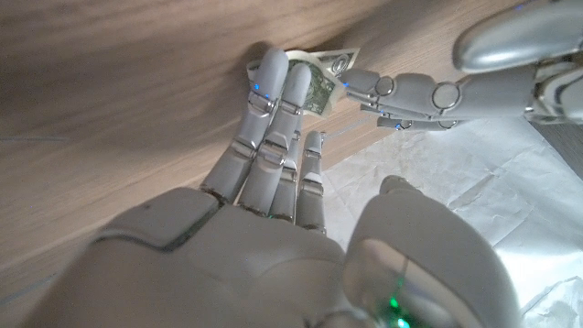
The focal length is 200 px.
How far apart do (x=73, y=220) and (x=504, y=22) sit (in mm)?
282

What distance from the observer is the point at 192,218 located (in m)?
0.062

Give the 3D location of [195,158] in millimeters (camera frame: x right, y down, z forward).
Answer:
(-80, -4, 171)

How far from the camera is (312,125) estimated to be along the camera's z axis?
246 millimetres

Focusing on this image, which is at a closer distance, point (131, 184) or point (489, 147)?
point (131, 184)

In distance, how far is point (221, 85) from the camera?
12.0 cm

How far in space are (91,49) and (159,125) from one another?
4.9 centimetres

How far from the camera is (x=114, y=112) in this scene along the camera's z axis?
0.328 feet

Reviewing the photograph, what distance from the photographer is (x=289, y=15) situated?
0.340 feet

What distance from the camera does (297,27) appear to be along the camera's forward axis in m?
0.113

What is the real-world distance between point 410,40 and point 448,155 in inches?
22.33

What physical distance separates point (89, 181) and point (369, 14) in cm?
20.4

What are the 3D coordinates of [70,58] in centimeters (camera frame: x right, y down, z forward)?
(-7.8, -3.4, 7.5)

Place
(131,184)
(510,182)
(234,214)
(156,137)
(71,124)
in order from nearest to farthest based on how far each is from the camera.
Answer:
(234,214) < (71,124) < (156,137) < (131,184) < (510,182)

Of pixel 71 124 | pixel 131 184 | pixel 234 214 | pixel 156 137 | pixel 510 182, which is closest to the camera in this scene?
pixel 234 214

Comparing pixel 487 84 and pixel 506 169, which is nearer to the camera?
pixel 487 84

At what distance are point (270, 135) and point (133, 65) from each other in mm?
63

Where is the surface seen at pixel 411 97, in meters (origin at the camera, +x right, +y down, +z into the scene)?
(0.073, -0.037, 0.124)

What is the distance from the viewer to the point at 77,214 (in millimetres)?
155

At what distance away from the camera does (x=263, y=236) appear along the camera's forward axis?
6.2 cm

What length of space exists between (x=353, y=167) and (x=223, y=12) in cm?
54.4

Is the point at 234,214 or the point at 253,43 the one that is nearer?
the point at 234,214

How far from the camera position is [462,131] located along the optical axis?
66.5 centimetres
